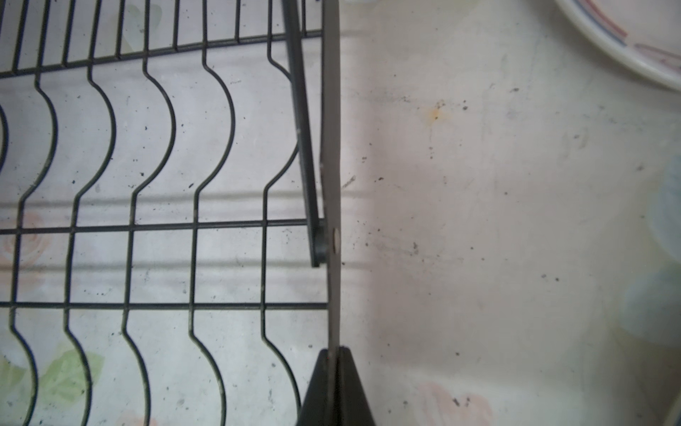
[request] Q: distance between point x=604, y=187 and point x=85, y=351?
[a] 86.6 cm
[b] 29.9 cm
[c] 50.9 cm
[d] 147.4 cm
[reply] b
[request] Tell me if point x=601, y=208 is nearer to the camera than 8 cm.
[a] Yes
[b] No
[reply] b
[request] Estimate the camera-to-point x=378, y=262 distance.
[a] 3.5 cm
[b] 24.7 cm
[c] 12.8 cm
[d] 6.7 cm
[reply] c
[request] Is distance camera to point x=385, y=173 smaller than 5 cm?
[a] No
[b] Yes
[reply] a
